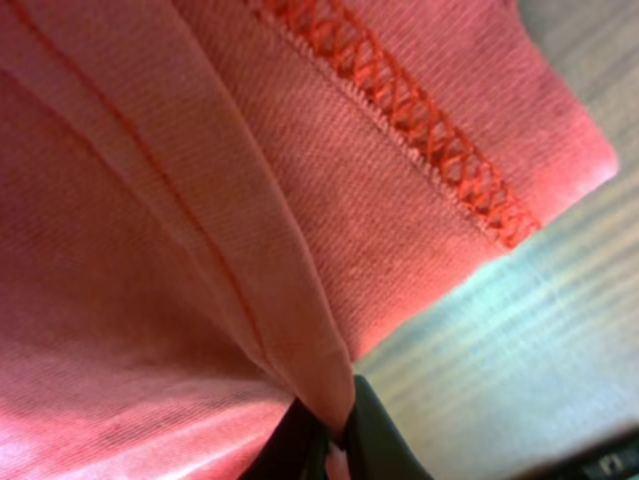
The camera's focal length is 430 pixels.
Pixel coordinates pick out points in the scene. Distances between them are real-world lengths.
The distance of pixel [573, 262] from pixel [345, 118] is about 7.2cm.
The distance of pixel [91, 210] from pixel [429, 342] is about 8.3cm.
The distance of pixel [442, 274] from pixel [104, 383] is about 7.1cm.
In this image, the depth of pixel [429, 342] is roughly 11.0cm.
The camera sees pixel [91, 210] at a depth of 6.5cm.
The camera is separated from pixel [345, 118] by 6.3cm.
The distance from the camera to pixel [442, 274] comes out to 8.4cm.
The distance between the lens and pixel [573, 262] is 10.0cm.
